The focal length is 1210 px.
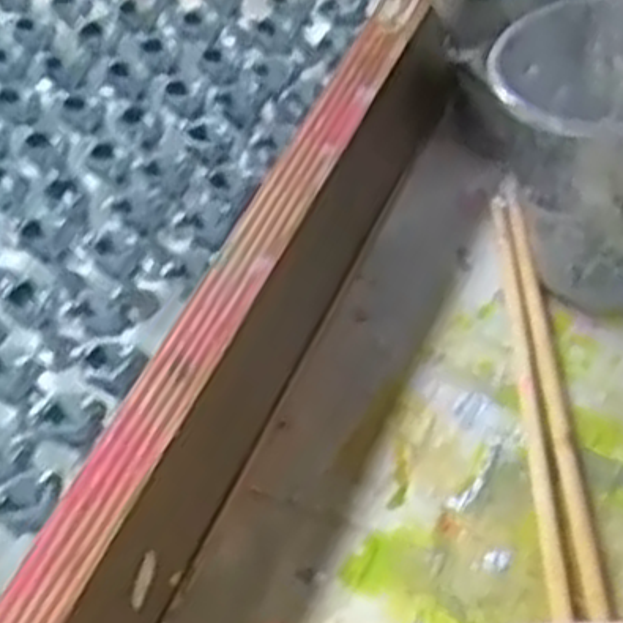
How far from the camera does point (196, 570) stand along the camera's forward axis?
1.055ft

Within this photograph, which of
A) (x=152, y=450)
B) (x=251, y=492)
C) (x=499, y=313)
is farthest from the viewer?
(x=499, y=313)

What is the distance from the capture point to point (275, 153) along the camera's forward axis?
0.40 m

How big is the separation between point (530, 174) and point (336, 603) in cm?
13.0

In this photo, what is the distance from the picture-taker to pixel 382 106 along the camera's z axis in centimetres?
44.2

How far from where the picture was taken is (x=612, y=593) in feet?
0.99

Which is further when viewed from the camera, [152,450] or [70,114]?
[70,114]

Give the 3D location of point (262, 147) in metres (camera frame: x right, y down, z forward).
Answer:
(-0.015, -0.053, 0.396)

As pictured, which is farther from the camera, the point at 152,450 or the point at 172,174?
the point at 172,174

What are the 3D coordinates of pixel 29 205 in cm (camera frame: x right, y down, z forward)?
(-9.0, -3.4, 40.2)

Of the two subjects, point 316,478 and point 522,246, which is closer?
point 316,478

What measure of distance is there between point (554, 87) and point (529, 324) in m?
0.07

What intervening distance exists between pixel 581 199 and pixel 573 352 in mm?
52

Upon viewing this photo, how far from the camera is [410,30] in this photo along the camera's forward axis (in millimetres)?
404

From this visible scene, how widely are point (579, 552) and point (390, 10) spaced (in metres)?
0.21

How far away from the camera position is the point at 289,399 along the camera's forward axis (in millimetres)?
359

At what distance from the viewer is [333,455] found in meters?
0.35

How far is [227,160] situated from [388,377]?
90mm

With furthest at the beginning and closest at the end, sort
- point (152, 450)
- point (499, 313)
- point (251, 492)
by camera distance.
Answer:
point (499, 313), point (251, 492), point (152, 450)

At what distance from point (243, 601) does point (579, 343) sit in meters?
0.13

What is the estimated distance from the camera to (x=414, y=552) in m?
0.32

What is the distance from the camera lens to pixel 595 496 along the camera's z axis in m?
0.32

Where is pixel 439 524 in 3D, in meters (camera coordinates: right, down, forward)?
(0.034, 0.058, 0.324)
